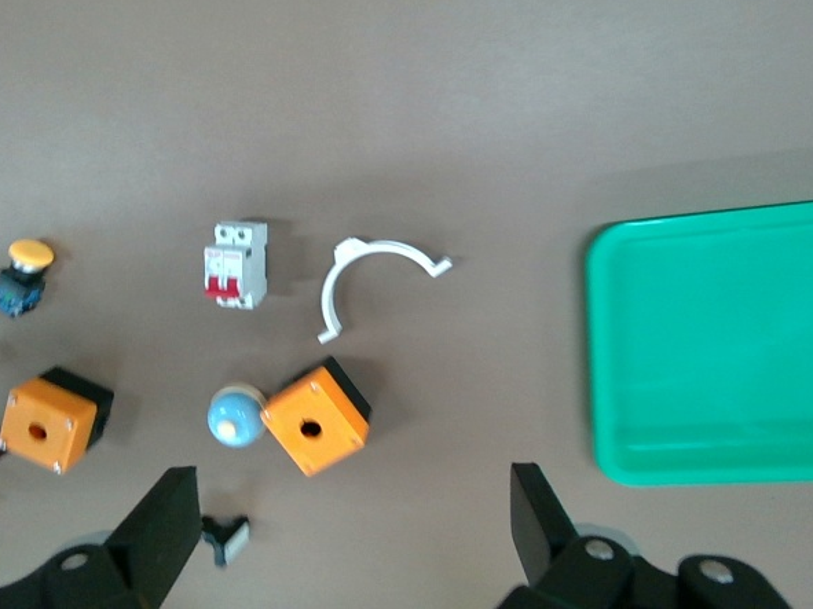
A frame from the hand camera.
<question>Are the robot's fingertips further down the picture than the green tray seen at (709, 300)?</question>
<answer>Yes.</answer>
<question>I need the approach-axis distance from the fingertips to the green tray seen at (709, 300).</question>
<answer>Close to 32.6cm.</answer>
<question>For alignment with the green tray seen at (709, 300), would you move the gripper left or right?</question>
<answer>My answer: right.</answer>
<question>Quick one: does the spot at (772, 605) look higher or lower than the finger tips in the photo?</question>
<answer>In the photo, the spot at (772, 605) appears lower than the finger tips.</answer>
